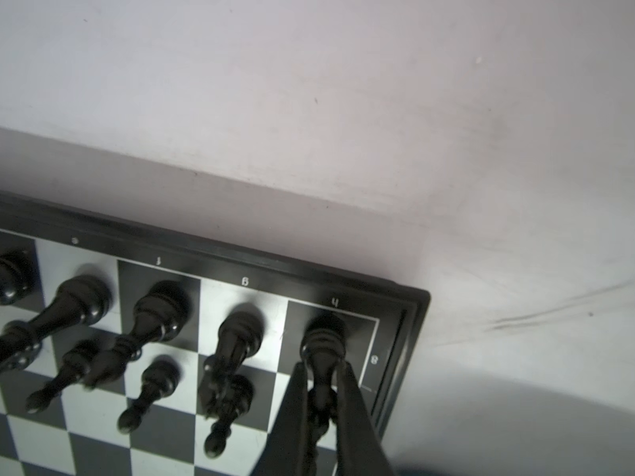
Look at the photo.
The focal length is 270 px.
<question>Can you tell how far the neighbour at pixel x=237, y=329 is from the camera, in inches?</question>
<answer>4.1 in.</answer>
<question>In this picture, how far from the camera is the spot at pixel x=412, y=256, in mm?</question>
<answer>115 mm.</answer>
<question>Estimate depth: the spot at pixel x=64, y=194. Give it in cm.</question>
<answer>12.4 cm.</answer>
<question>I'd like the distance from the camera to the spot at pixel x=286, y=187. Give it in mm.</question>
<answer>111 mm.</answer>
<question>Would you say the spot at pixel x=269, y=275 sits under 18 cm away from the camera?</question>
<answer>Yes.</answer>
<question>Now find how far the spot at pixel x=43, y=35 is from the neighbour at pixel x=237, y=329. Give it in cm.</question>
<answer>13.3 cm.</answer>
